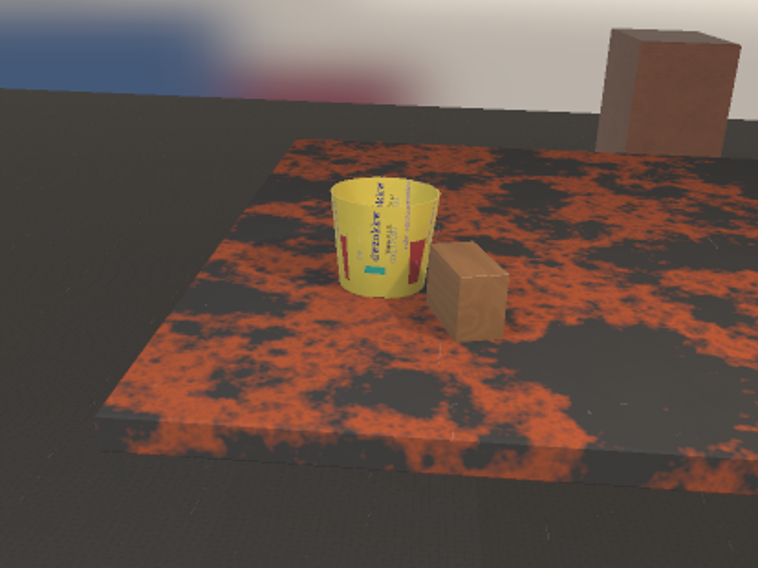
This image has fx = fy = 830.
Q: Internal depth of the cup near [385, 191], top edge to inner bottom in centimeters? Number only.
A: 8.6
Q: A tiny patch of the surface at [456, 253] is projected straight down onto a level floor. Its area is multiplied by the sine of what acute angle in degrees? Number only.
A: 89
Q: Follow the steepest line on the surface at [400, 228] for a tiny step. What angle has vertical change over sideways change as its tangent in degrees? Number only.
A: 84
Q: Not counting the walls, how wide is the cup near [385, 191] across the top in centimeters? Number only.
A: 9.6
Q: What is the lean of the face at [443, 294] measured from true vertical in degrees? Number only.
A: 0
